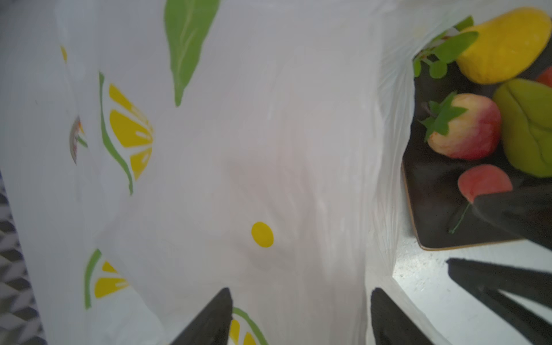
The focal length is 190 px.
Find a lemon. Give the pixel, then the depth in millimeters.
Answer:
(504,44), 176 millimeters

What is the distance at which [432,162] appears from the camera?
0.22 m

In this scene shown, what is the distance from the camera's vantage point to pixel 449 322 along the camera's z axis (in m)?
0.22

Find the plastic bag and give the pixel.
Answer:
(268, 119)

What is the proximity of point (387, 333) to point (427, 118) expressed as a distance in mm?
225

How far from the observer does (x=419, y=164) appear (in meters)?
0.22

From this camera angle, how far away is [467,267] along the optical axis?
10.3cm

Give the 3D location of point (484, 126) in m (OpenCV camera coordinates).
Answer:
(0.178, -0.054, 0.182)

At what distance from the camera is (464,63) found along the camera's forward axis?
200 mm

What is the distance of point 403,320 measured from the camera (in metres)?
0.07

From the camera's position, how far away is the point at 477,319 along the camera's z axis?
8.67 inches

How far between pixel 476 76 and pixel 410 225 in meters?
0.16

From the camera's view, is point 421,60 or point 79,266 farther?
point 79,266

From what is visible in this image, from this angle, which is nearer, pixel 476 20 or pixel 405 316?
pixel 405 316

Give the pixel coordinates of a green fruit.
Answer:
(529, 128)

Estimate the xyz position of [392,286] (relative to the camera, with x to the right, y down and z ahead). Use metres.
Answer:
(0.116, 0.112, 0.233)

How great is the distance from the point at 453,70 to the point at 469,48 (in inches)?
1.14

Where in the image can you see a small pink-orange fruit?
(484, 182)

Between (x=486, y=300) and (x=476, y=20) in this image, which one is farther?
(x=476, y=20)

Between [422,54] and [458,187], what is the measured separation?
14.6 cm

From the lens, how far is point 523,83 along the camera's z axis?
184mm
